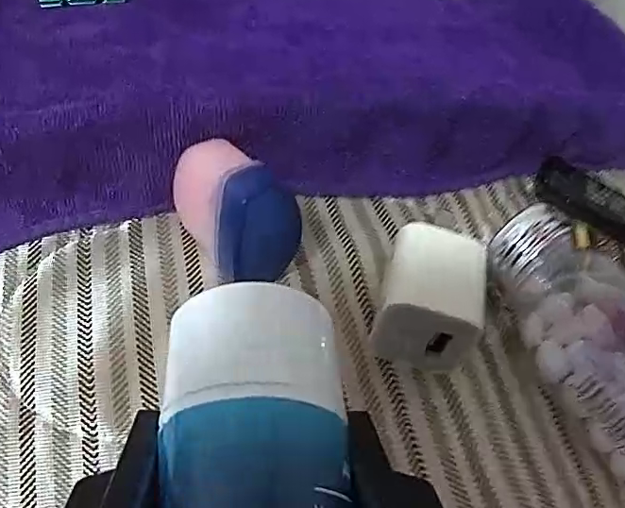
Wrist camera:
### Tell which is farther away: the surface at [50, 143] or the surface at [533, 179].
The surface at [533, 179].

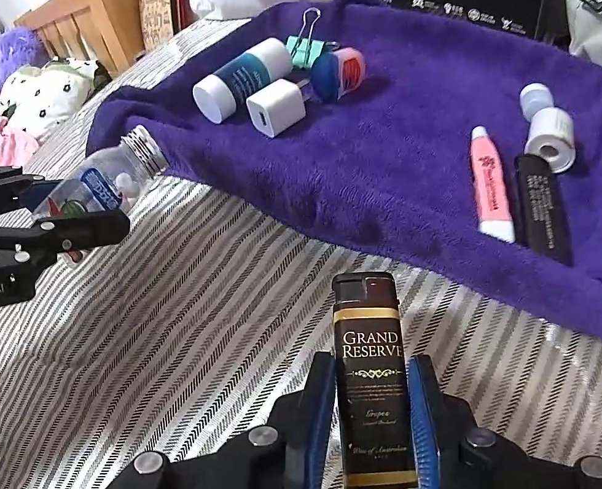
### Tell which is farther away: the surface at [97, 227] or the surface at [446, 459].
The surface at [97, 227].

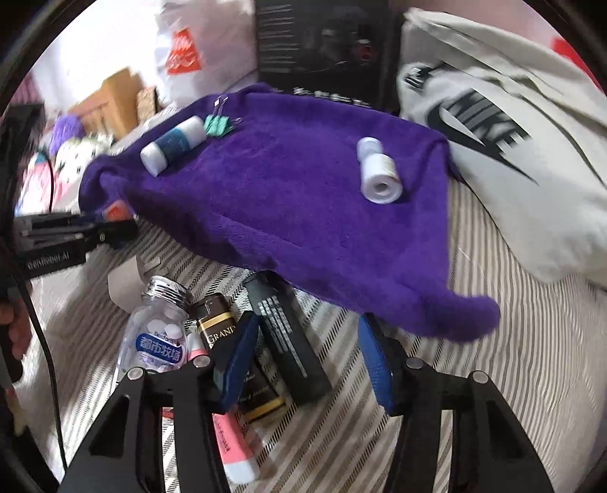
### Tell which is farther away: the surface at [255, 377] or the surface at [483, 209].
The surface at [483, 209].

